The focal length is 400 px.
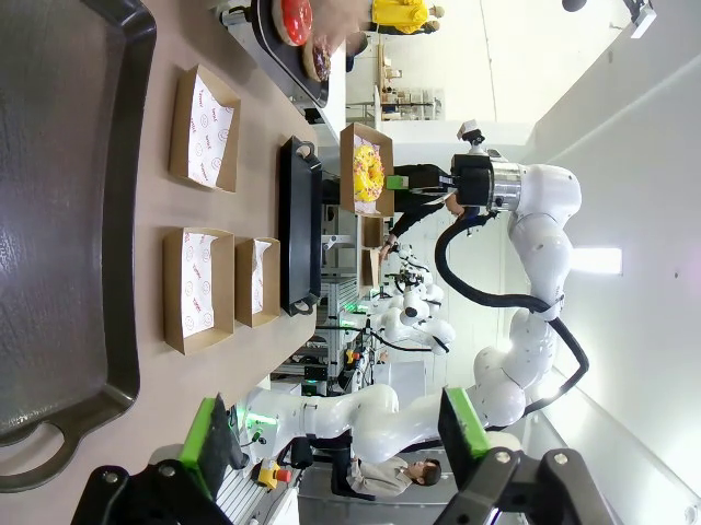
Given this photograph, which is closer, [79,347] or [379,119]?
[79,347]

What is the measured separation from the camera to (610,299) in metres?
2.38

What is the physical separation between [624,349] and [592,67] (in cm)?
213.2

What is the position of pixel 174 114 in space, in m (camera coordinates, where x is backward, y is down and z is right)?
(-0.434, -0.193, -0.208)

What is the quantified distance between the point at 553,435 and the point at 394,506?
1940mm

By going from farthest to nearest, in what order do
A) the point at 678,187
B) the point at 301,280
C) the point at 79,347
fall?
1. the point at 678,187
2. the point at 301,280
3. the point at 79,347

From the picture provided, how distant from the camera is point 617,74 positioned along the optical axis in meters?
2.05

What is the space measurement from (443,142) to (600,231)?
7.518 feet

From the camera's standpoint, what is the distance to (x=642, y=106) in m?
1.83

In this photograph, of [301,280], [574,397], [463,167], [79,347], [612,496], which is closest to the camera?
[79,347]

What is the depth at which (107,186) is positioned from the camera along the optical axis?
0.32 metres

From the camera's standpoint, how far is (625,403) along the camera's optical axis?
2.03 meters

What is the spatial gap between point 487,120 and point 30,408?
4799 mm

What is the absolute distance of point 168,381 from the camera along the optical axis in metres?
0.43

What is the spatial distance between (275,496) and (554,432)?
300.4cm

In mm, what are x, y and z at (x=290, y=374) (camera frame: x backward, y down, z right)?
(-2589, 698, -351)

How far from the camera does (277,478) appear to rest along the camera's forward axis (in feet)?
3.43

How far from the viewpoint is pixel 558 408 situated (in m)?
3.07

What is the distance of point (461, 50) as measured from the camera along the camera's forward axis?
4.12 m

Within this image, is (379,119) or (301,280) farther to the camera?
(379,119)

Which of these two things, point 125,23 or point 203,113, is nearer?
point 125,23

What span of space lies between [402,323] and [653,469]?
73.46 inches

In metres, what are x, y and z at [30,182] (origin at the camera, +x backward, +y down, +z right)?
(-0.229, -0.067, -0.237)
